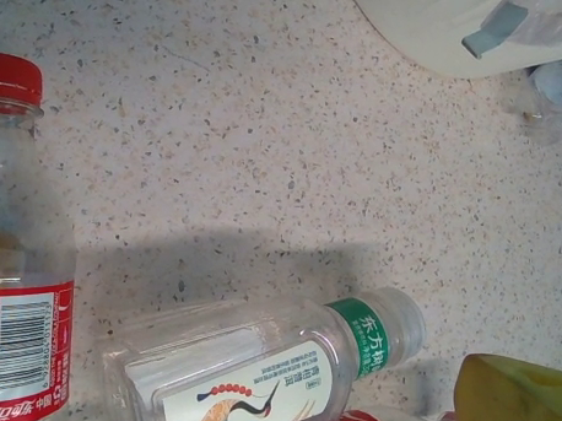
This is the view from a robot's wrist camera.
The horizontal and vertical correction to target the white-labelled bottle at pixel (215, 387) is 1 mm left and 74 mm down.
